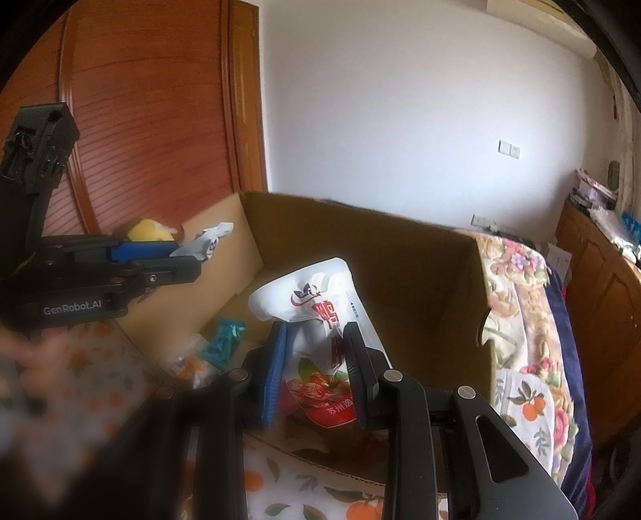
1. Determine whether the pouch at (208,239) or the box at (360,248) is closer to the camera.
The pouch is nearer.
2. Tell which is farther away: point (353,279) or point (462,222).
Point (462,222), I'd say.
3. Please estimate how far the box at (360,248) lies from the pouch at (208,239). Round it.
My estimate is 0.18 meters.
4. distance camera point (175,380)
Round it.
It's 0.21 meters away.
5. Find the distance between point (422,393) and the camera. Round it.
About 0.07 meters from the camera.
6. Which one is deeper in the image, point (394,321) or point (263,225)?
Point (263,225), I'd say.
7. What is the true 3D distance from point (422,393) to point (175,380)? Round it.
Looks like 0.24 meters.
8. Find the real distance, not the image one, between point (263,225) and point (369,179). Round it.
The distance is about 1.64 meters.
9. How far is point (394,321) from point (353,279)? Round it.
About 0.07 meters.
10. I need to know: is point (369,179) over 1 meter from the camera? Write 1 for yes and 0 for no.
1
